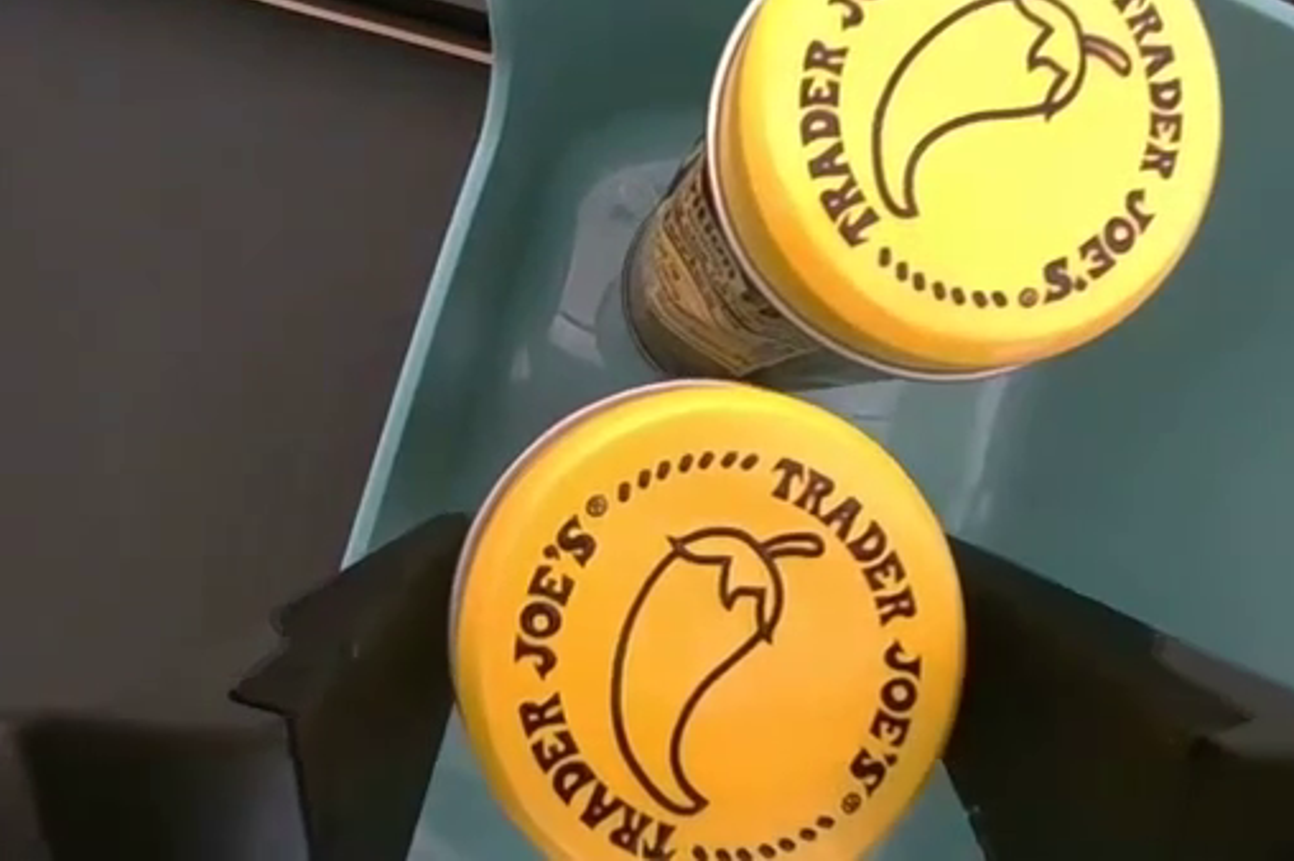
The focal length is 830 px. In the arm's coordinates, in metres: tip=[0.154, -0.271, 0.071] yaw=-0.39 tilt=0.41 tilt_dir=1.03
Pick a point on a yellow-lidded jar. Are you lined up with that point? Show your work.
Yellow-lidded jar: pixel (709, 627)
Where the gripper would land: (691, 544)
Error right in the picture ≈ -0.005 m (as if seen from straight overhead; perspective puts the point's pixel right of the landing spot)
Error up in the picture ≈ -0.002 m
Picture right, in the arm's axes = (cos(yaw), sin(yaw)) = (cos(-0.39), sin(-0.39)) = (0.925, -0.380)
Picture up, in the arm's axes = (-sin(yaw), cos(yaw)) = (0.380, 0.925)
Move = error right × picture right + error up × picture up = -0.005 × (0.925, -0.380) + (-0.002) × (0.380, 0.925) = (-0.005, 0.000) m
Goal = tip + move = (0.154, -0.271) + (-0.005, 0.000) = (0.149, -0.271) m
Length of the move = √((-0.005)² + 0.000²) = 0.005 m
Lined up (within 0.02 m)? 0.005 < 0.02, so yes
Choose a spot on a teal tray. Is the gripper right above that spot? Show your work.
Teal tray: pixel (1119, 490)
Where the gripper would land: (691, 544)
Error right in the picture ≈ 0.096 m
Error up in the picture ≈ 0.005 m
Picture right, in the arm's axes = (cos(yaw), sin(yaw)) = (cos(-0.39), sin(-0.39)) = (0.925, -0.380)
Picture up, in the arm's axes = (-sin(yaw), cos(yaw)) = (0.380, 0.925)
Move = error right × picture right + error up × picture up = 0.096 × (0.925, -0.380) + 0.005 × (0.380, 0.925) = (0.091, -0.032) m
Goal = tip + move = (0.154, -0.271) + (0.091, -0.032) = (0.245, -0.303) m
Length of the move = √(0.091² + (-0.032)²) = 0.096 m
Lined up (within 0.02 m)? 0.096 ≥ 0.02, so no
